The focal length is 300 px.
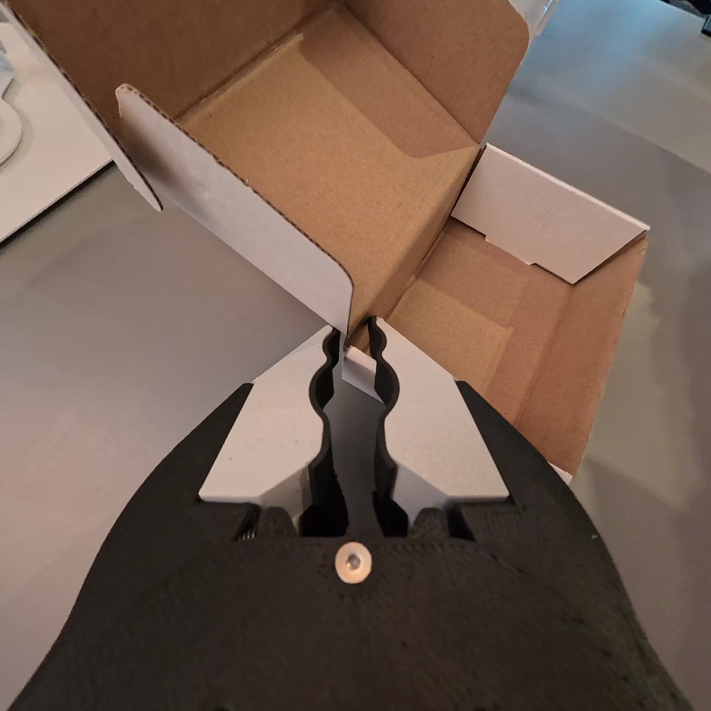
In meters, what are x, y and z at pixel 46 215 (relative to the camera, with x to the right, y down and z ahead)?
(-0.195, -0.088, 0.188)

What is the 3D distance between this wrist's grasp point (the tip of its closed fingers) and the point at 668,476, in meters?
0.21

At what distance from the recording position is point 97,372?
16.2 centimetres

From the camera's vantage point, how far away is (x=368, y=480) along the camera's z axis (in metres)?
0.16

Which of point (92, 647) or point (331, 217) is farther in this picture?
point (331, 217)

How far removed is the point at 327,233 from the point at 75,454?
164 millimetres

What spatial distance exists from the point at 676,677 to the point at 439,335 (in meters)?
0.21

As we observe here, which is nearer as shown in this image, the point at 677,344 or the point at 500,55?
the point at 500,55

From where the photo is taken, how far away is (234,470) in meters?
0.07

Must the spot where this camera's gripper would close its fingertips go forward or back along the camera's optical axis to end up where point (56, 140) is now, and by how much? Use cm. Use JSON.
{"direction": "forward", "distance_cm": 5.1}

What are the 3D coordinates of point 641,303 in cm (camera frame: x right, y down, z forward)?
(21.3, -3.9, 22.2)

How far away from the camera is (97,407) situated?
15.6 centimetres

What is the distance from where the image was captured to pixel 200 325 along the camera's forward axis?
177mm

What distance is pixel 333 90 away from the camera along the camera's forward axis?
0.468ft

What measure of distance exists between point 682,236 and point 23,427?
47.2cm

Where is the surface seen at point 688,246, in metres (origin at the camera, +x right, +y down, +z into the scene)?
(0.277, -0.091, 0.248)

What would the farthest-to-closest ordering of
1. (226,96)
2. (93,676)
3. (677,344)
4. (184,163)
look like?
1. (677,344)
2. (226,96)
3. (184,163)
4. (93,676)

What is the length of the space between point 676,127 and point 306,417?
0.47m

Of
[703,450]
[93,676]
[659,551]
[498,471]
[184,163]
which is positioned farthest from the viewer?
[703,450]

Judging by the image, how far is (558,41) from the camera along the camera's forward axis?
327mm

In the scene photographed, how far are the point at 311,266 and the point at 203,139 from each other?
7.6 cm

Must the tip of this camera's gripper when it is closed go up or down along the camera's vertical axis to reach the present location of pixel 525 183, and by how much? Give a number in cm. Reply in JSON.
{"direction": "up", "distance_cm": 8.7}

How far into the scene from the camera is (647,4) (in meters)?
0.38

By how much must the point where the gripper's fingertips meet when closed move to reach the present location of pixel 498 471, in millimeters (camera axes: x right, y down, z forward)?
(32, 42, -84)

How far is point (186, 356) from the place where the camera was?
0.17 metres

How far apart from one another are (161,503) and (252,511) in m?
0.02

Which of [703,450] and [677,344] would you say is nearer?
[703,450]
